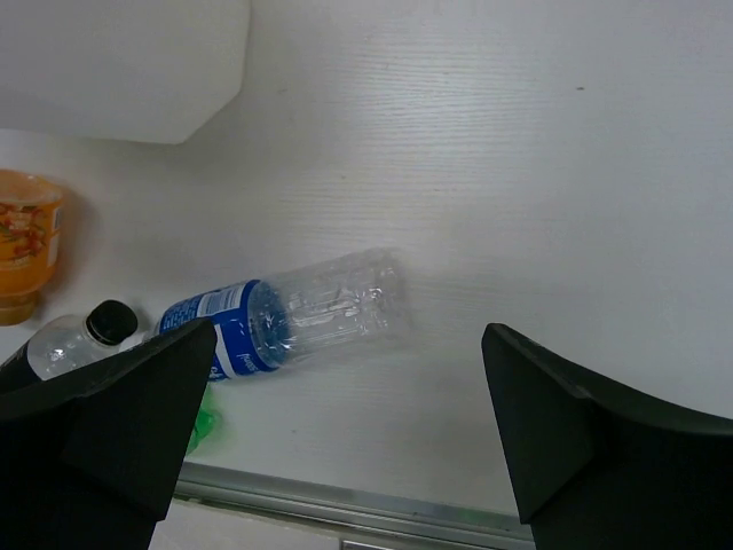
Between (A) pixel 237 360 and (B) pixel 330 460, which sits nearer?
(A) pixel 237 360

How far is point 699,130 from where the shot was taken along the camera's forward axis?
0.276 metres

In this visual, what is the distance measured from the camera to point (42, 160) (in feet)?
1.226

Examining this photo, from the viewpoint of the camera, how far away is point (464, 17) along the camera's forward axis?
0.971 feet

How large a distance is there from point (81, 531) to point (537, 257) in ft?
0.934

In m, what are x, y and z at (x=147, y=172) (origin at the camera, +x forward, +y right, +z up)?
(0.355, -0.175, 0.087)

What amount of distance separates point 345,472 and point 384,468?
0.104 feet

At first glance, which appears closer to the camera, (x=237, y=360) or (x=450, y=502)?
(x=237, y=360)

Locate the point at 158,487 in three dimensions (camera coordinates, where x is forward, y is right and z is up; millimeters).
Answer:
(111, -52, -51)

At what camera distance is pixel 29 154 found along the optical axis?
0.376 m

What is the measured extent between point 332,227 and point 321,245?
0.053 feet

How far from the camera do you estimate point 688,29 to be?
10.69 inches

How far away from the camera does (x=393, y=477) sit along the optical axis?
1.120 ft

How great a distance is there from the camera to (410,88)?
0.308 m

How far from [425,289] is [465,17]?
0.604ft

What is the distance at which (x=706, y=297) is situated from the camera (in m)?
0.285

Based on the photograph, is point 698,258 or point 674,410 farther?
point 698,258

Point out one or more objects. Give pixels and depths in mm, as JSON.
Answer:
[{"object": "blue-labelled bottle", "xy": [286, 321], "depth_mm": 339}]
